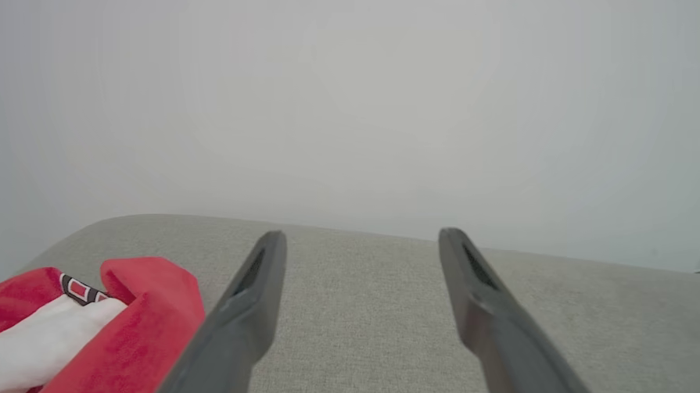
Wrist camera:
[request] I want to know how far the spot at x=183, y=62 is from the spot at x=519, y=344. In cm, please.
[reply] Approximately 59.5 centimetres
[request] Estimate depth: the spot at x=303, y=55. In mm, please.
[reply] Approximately 546 millimetres
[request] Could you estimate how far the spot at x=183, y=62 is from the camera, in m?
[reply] Approximately 0.549 metres
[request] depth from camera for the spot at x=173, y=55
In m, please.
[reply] Approximately 0.545 metres
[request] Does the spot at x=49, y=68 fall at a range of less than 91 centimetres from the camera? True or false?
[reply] True
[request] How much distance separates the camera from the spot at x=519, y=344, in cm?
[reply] Approximately 6.5 centimetres
